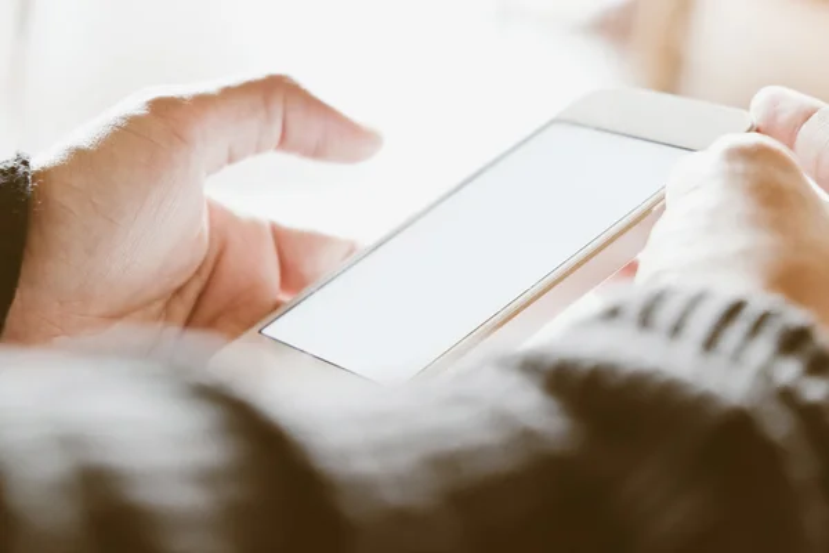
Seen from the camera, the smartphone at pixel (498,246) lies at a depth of 0.34 meters.
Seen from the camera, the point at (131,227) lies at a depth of 0.33 meters.
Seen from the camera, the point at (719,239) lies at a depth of 0.27 meters.
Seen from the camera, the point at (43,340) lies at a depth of 0.34 meters.
